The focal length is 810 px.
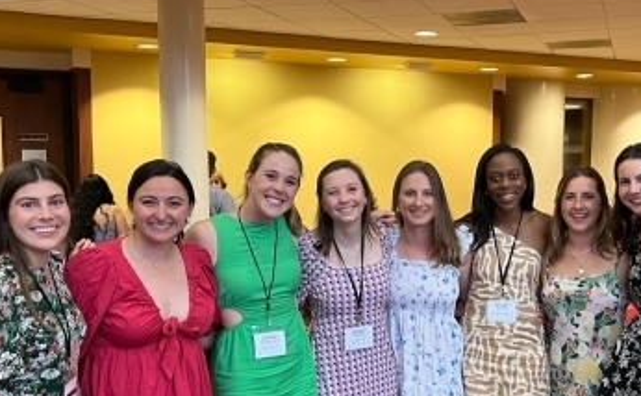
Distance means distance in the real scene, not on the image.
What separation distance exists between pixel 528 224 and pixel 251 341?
112cm

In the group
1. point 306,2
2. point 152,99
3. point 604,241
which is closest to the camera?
point 604,241

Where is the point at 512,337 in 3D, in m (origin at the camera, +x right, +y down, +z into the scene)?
(0.66, 0.48, 2.73)

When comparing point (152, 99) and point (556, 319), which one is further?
point (152, 99)

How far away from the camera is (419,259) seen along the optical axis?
9.02 feet

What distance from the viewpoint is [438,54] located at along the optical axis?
821 centimetres

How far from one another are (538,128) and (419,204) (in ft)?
25.7

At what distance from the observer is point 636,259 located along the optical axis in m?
2.62

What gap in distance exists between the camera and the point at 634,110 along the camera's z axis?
1081cm

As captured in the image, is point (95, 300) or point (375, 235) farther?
point (375, 235)

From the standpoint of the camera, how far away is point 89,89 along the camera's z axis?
25.4 ft

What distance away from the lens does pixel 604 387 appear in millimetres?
2615

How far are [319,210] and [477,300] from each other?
2.11 feet

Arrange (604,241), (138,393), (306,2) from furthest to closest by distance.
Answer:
(306,2) > (604,241) > (138,393)

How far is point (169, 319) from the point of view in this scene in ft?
7.51

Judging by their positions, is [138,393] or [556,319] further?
[556,319]

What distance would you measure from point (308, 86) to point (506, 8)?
319 centimetres

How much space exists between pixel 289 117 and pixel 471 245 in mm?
6051

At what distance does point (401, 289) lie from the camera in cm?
269

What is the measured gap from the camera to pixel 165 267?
7.86ft

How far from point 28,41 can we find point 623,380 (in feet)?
20.0

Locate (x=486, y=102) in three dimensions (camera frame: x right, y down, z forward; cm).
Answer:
(200, -114, 972)

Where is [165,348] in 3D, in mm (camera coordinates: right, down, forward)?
(-434, 426, 2286)
